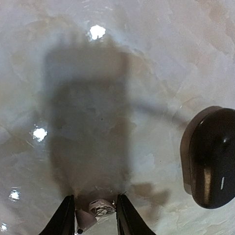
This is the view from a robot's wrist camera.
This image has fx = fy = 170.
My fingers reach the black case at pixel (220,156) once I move 0.06 meters to the right, 0.04 meters up and 0.02 meters back.
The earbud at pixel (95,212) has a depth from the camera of 0.09 meters.
